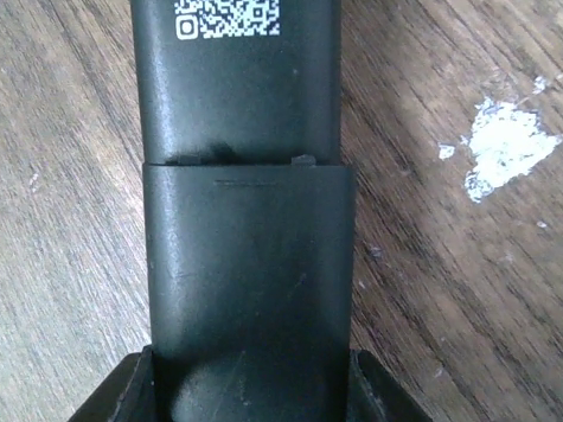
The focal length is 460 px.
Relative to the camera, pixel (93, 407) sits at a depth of 67 mm.
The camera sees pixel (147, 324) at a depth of 127 mm.
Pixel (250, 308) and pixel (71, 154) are 84 mm apart.
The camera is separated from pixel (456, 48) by 100 mm.
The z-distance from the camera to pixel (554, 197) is 95 mm.
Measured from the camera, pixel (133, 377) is 76 mm away.
